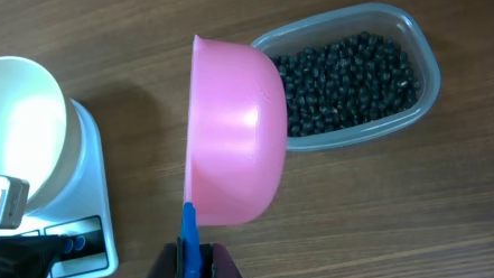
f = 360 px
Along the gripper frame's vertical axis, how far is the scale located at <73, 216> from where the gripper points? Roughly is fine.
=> In the gripper's own frame, the vertical correction needed to align with the scale located at <73, 216> is 177 mm down.
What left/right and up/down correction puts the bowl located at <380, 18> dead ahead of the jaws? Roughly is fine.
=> 168 mm to the right and 25 mm up, roughly.
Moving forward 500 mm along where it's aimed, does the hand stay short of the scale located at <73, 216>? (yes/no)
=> no
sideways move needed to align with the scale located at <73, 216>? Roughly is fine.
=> Looks like 133 mm to the left.
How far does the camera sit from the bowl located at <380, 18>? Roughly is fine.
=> It's about 333 mm away.
